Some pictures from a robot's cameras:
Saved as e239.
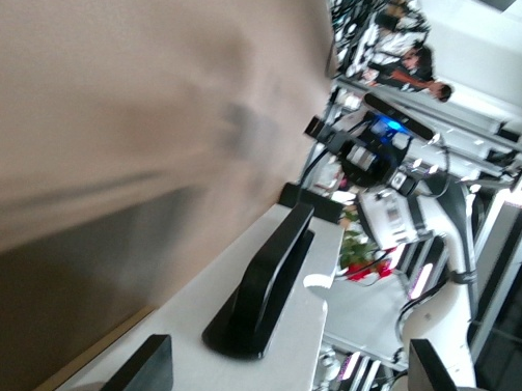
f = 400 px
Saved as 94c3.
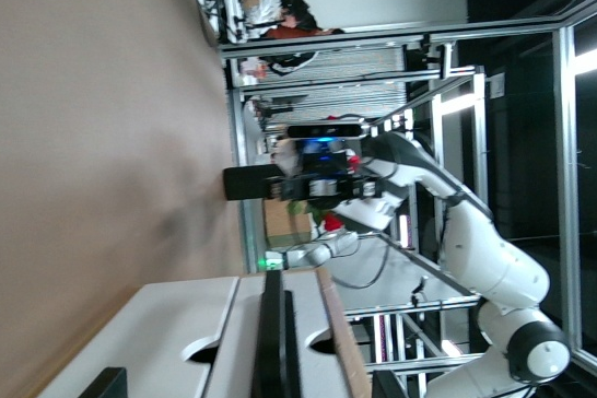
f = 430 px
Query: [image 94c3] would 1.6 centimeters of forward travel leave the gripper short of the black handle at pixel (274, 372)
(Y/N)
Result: Y.
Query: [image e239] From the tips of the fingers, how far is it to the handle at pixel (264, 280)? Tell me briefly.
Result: Roughly 5.0 centimeters.
